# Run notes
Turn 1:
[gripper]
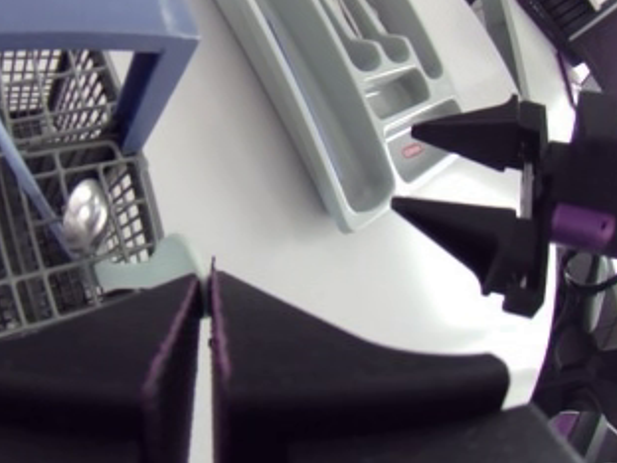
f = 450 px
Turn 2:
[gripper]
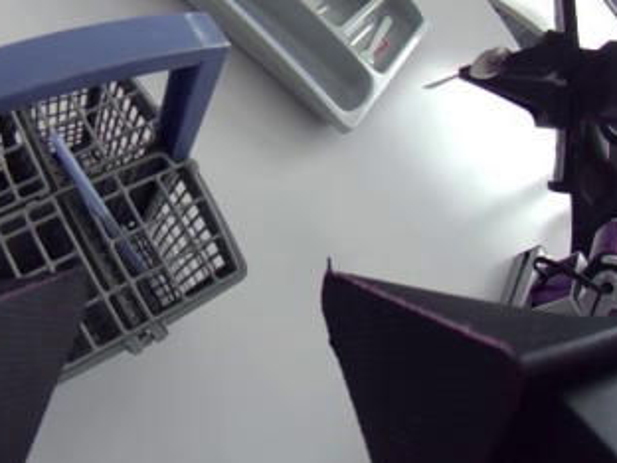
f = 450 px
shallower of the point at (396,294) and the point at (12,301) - The point at (12,301)
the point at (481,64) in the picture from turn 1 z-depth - 0.730 m
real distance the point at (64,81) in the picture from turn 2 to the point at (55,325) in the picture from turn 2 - 0.060 m
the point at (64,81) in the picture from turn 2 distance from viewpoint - 0.094 m
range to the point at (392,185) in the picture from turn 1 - 0.419 m
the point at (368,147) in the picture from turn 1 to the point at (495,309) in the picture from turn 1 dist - 0.298 m
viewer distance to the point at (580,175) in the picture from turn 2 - 0.294 m
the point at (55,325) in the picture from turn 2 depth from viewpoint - 0.082 m
